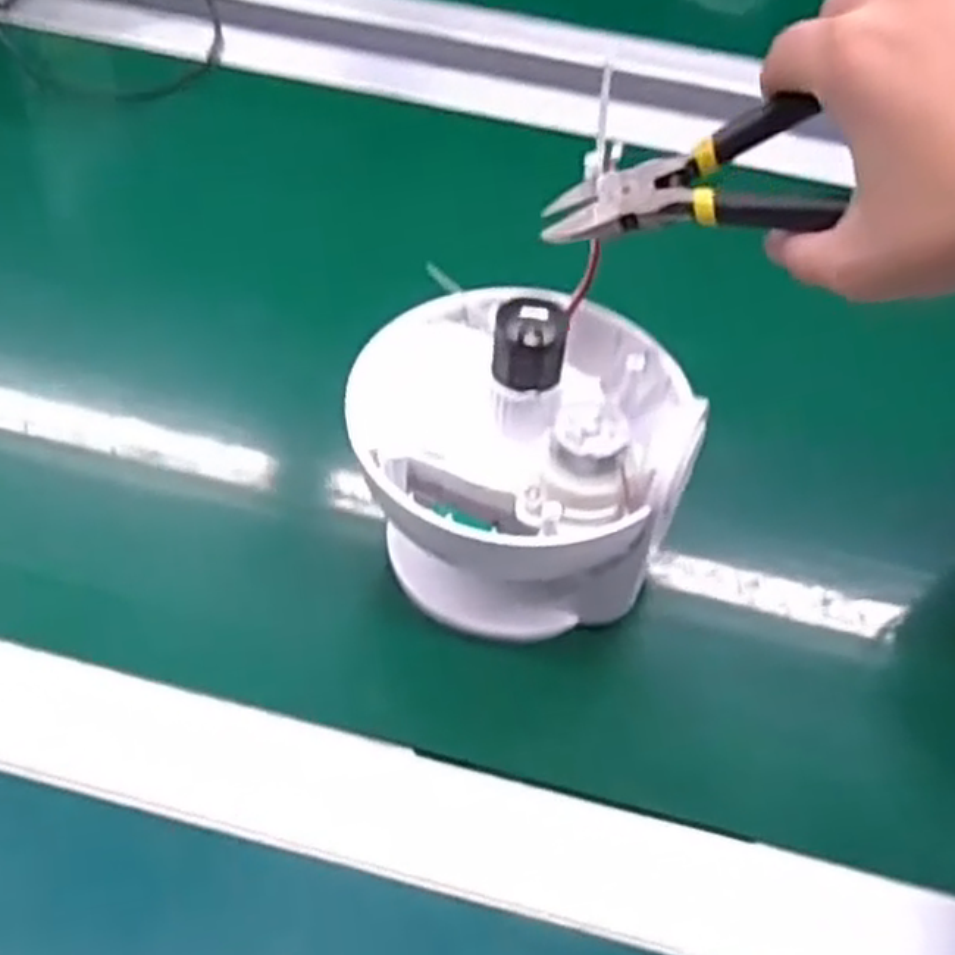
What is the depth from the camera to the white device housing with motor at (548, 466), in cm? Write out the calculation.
Edge pixels: (345, 426), (706, 426)
Real size across the view ≈ 13.0 cm
Size in the image = 706 − 345 = 361 px
Focal length ≈ 1050 px
Depth = focal length × real size / size in the image = 1050 × 13.0 / 361 = 37.8 cm
